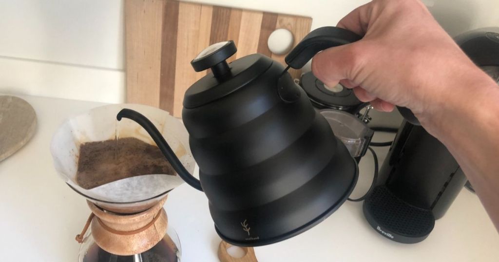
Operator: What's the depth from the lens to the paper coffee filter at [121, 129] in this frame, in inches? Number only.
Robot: 30.6
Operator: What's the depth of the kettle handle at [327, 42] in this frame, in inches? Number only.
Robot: 21.6
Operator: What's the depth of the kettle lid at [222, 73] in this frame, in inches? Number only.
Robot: 21.6
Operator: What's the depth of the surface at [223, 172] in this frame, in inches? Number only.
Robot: 21.3
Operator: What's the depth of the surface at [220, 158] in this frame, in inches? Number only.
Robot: 21.2
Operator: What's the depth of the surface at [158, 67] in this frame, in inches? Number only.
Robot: 37.8
